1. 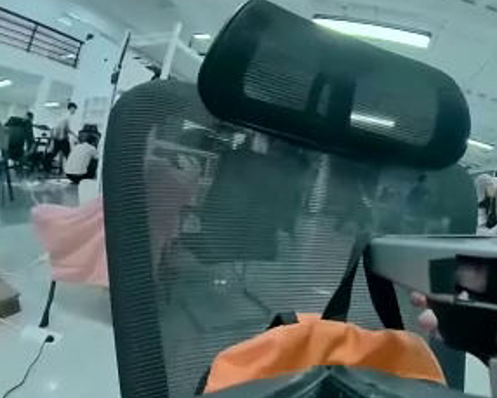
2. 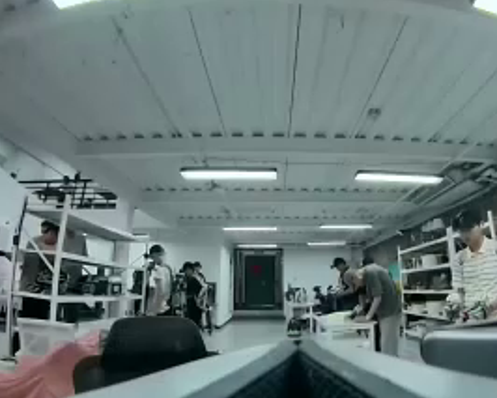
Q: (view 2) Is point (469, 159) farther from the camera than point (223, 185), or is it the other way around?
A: Looks like point (223, 185).
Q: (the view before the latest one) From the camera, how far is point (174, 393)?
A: 23.0cm.
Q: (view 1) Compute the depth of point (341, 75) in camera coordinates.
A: 30.7cm from the camera.
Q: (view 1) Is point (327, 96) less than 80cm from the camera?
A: yes
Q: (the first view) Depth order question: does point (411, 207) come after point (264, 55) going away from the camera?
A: yes
